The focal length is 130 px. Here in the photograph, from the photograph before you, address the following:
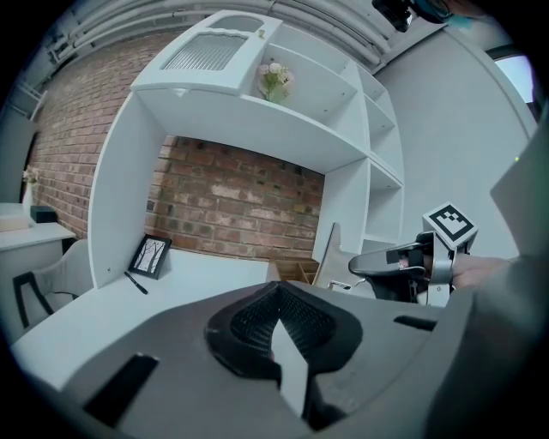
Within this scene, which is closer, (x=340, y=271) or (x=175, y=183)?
(x=340, y=271)

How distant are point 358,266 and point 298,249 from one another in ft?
1.522

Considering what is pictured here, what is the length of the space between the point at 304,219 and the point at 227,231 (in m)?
0.360

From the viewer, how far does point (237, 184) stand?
52.9 cm

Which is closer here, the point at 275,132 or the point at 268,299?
the point at 268,299

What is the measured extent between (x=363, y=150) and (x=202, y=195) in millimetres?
605

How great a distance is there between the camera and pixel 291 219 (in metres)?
0.607

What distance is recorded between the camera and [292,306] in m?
0.085

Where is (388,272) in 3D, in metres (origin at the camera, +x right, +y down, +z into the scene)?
(0.144, 0.069, 0.129)

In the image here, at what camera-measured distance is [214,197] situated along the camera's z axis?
1.654 feet

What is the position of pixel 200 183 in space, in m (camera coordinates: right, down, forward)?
(-0.312, -0.145, 0.484)

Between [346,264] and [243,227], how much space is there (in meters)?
0.434

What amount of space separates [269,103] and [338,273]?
0.381 m

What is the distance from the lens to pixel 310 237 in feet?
2.107

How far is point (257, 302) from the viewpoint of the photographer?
0.251ft

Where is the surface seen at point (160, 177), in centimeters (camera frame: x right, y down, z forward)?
(-48.6, -17.4, 43.0)

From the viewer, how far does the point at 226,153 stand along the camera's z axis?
1.661 feet

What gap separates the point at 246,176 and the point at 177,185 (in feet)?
0.981

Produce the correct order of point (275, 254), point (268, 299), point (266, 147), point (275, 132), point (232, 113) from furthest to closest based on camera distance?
point (275, 254)
point (266, 147)
point (275, 132)
point (232, 113)
point (268, 299)

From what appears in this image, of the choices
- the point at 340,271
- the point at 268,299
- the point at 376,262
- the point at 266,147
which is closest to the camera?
the point at 268,299

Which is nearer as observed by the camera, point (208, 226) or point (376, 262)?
point (376, 262)

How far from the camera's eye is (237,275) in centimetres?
46.1

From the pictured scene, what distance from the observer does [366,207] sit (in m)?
0.344
